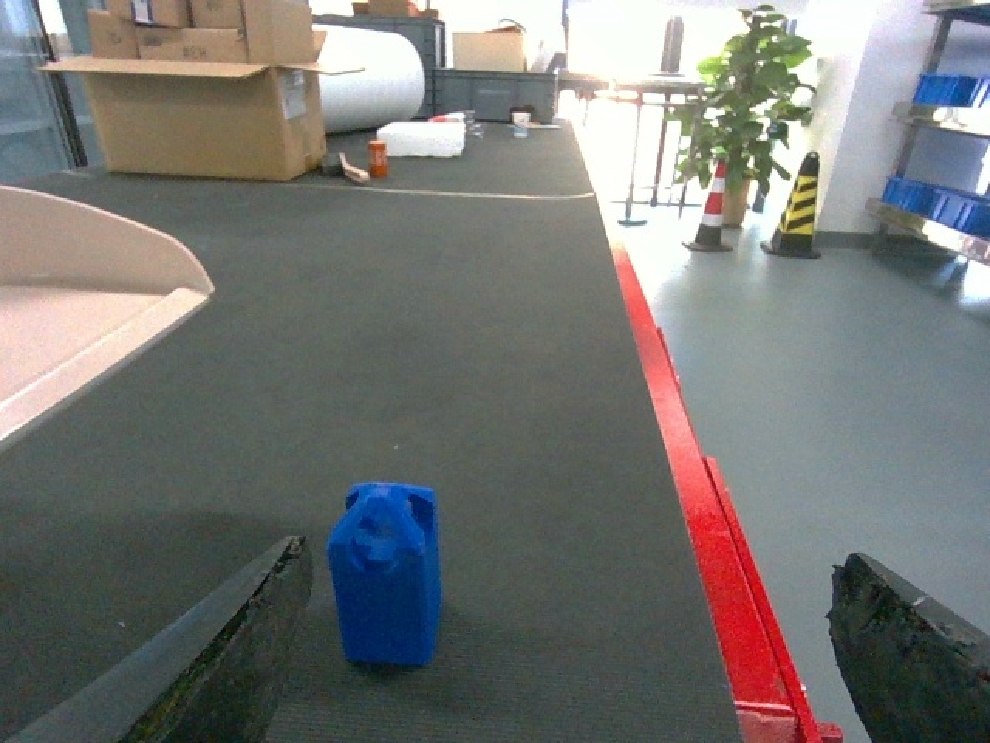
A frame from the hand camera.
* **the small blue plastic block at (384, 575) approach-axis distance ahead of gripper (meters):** 0.13
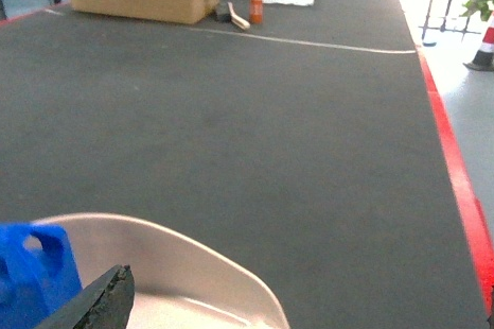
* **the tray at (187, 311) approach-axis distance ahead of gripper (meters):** 0.11
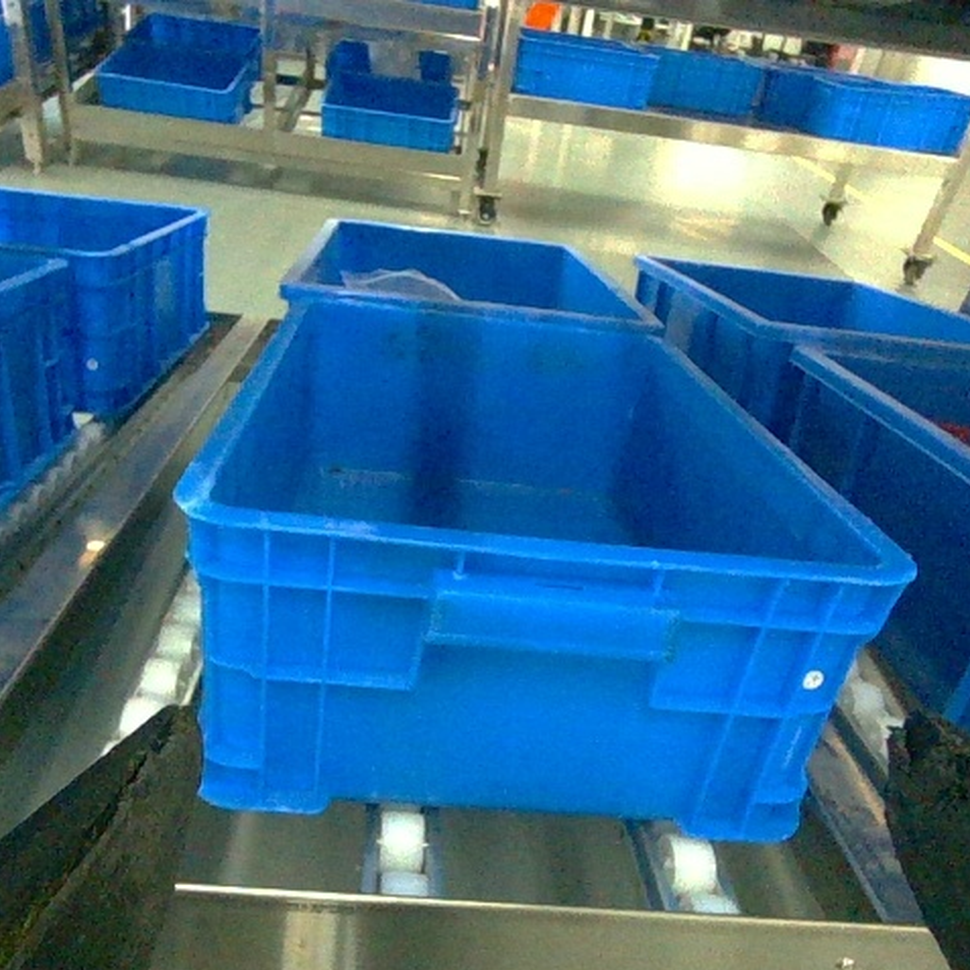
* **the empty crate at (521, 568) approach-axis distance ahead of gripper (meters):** 0.20
